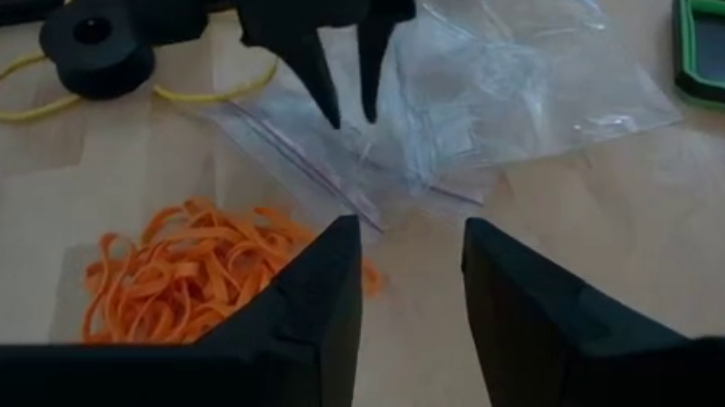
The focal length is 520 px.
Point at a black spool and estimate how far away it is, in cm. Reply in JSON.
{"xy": [95, 48], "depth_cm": 34.5}
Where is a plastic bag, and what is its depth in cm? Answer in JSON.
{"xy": [510, 86], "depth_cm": 35.2}
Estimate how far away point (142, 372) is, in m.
0.035
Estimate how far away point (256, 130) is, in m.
0.342
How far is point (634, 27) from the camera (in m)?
0.389
